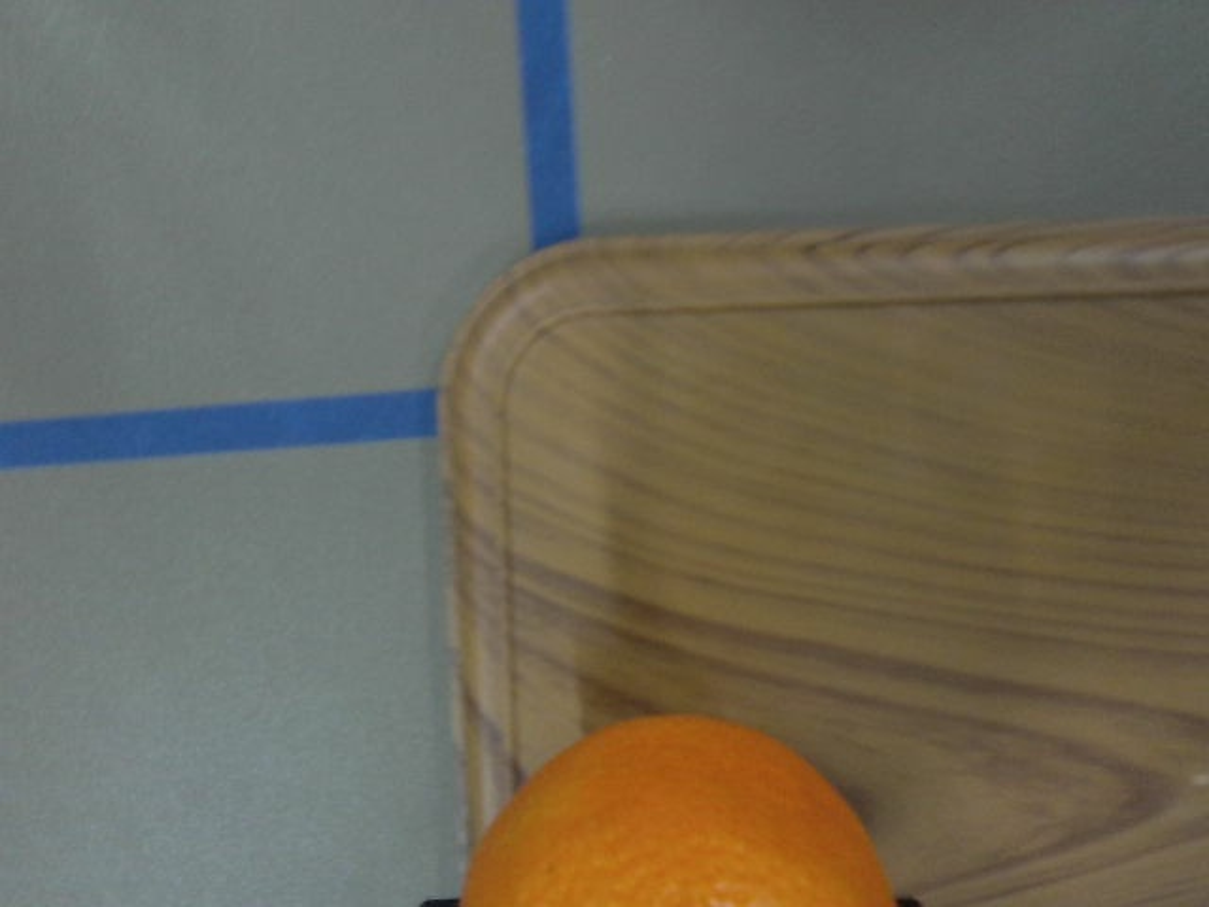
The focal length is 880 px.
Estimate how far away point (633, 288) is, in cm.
16.9
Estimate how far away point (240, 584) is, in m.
0.189
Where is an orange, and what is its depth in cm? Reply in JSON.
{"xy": [665, 811], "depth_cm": 12.7}
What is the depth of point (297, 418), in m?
0.184
